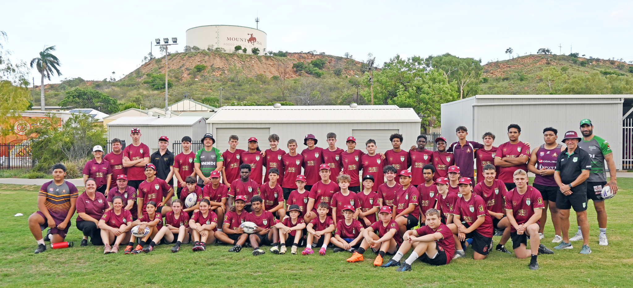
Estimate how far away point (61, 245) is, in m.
7.004
